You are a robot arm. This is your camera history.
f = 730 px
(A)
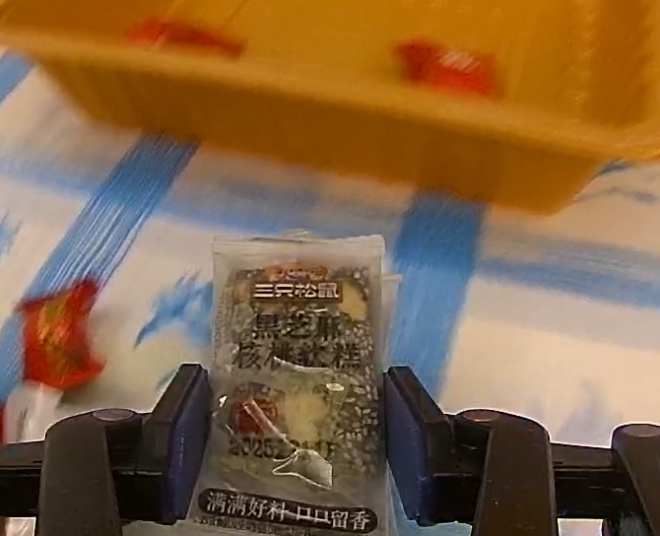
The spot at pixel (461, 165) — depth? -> 24.7 cm
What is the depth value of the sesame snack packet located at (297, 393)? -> 13.7 cm
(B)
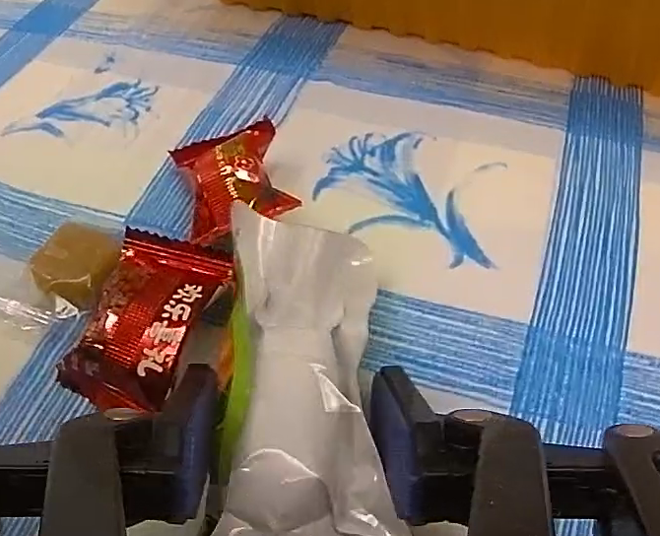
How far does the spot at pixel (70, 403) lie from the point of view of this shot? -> 17.5 cm
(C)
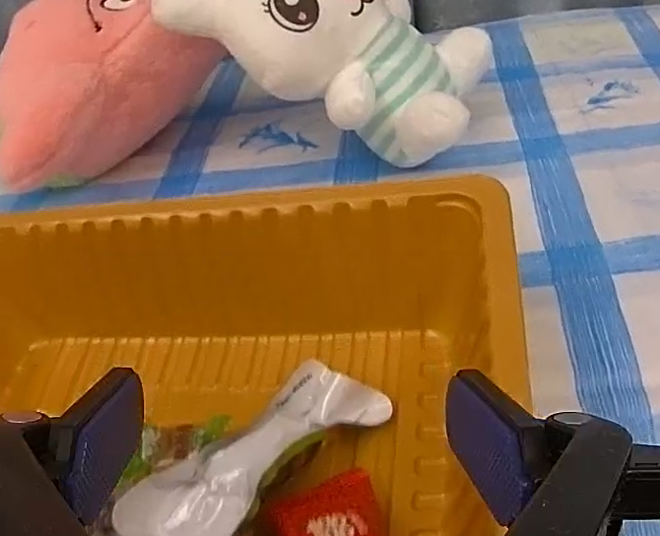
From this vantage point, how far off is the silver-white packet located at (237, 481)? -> 24.5 cm
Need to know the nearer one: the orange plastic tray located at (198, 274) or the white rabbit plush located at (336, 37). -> the orange plastic tray
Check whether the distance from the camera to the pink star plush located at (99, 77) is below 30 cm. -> no
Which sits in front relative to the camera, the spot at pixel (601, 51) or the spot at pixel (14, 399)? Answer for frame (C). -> the spot at pixel (14, 399)
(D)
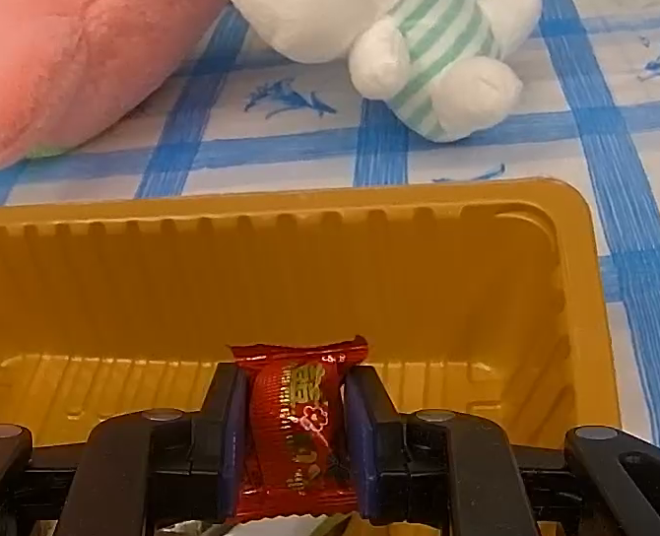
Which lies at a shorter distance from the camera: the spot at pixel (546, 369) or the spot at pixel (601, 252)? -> the spot at pixel (546, 369)
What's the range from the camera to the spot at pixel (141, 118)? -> 44.5 cm
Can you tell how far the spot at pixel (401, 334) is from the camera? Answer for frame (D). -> 26.7 cm
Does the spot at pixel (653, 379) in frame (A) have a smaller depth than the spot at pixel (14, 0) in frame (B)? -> yes
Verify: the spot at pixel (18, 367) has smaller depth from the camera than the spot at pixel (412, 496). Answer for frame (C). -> no
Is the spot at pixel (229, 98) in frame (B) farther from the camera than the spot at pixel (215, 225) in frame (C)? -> no
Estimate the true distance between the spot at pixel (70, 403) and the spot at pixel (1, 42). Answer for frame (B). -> 19.0 cm
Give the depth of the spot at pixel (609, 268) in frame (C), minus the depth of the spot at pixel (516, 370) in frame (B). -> 16.3 cm
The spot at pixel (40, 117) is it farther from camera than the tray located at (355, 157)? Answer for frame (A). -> yes
